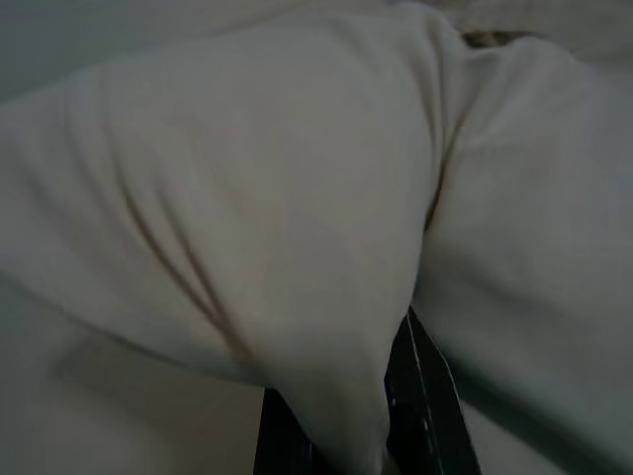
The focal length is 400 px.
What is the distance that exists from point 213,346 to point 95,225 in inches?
1.26

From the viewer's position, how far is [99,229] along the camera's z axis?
0.240 ft

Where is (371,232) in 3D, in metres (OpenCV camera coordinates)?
(0.009, -0.001, 0.067)

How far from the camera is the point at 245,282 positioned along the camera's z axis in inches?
2.50

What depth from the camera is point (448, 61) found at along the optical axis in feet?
0.357

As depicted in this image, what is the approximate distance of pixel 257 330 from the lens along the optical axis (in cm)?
6.2

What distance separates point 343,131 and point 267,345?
4.2cm

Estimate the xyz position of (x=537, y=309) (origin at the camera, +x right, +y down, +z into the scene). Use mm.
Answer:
(43, 14, 80)

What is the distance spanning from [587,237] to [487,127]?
38mm

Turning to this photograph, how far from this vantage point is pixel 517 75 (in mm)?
111

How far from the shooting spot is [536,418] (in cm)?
7.7

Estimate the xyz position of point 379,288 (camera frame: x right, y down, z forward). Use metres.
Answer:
(0.010, 0.008, 0.065)

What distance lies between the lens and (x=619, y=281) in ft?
0.255

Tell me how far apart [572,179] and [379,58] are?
5.4 cm

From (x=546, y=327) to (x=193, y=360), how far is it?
0.218ft

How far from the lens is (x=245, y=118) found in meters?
0.077

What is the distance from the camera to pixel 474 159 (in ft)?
0.335

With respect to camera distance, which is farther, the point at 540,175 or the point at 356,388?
the point at 540,175

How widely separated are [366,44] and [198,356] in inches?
3.30

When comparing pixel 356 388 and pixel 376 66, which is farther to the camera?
pixel 376 66

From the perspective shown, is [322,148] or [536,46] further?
[536,46]
